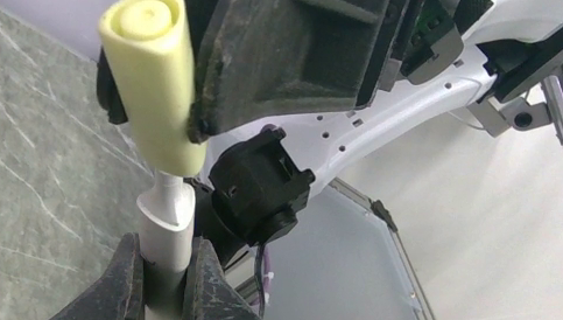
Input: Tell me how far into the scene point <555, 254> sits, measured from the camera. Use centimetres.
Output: 167.7 centimetres.
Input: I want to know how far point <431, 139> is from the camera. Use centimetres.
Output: 116.9 centimetres.
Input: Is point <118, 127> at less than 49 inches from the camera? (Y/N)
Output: Y.
